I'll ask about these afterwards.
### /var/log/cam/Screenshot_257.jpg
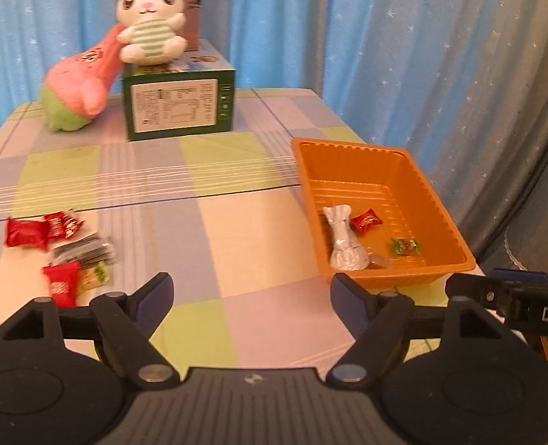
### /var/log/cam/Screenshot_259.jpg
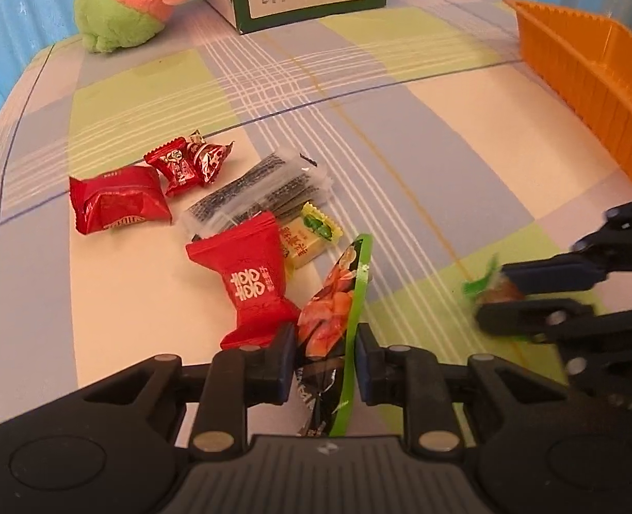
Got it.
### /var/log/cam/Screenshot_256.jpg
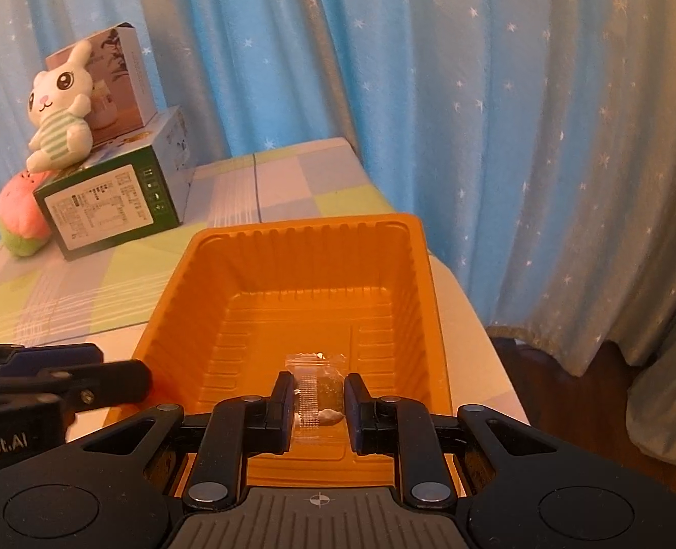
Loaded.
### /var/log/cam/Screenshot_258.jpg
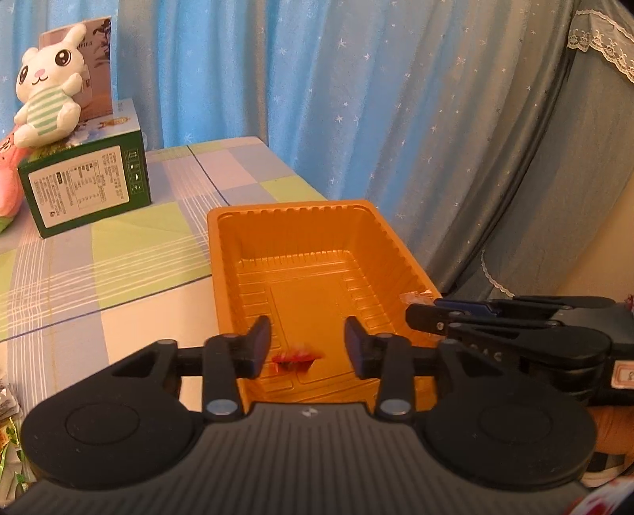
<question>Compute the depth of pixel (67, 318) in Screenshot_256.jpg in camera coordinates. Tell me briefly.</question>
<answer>Close to 37.9 cm.</answer>
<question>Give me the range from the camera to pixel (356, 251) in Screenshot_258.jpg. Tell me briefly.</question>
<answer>Around 40.1 cm.</answer>
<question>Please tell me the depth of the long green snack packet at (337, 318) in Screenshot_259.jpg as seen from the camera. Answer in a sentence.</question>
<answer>It's about 14.4 cm away.</answer>
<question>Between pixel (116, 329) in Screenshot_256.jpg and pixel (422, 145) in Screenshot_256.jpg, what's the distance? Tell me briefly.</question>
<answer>67.5 cm or so.</answer>
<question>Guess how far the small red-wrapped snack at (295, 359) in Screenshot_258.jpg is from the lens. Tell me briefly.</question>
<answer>Roughly 26.5 cm.</answer>
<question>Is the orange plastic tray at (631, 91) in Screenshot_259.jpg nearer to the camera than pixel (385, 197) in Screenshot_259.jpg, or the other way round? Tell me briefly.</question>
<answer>Looks like pixel (385, 197) in Screenshot_259.jpg.</answer>
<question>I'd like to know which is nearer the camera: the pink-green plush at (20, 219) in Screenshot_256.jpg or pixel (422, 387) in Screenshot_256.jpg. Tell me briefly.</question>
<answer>Pixel (422, 387) in Screenshot_256.jpg, by the look of it.</answer>
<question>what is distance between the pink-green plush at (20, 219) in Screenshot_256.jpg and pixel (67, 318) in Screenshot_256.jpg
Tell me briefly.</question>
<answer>Somewhere around 24.2 cm.</answer>
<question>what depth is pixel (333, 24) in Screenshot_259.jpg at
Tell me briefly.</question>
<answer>39.2 cm or so.</answer>
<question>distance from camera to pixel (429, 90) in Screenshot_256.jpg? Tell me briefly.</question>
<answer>67.5 cm from the camera.</answer>
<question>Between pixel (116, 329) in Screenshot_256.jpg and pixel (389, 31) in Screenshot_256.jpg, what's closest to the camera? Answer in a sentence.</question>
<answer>Pixel (116, 329) in Screenshot_256.jpg is in front.</answer>
